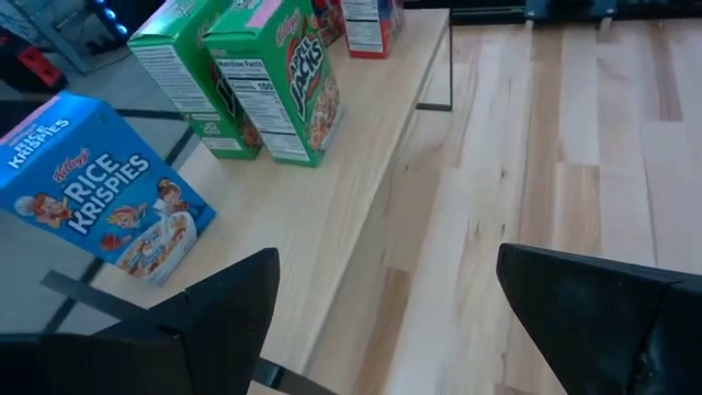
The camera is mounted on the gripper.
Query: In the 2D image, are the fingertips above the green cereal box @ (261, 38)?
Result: No.
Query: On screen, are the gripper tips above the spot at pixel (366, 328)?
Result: Yes.
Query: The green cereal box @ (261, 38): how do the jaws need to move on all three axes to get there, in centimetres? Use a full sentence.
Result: Using the gripper's own axes, the move from the fingertips to the green cereal box @ (261, 38) is 6.6 cm to the left, 7.4 cm up and 13.5 cm forward.
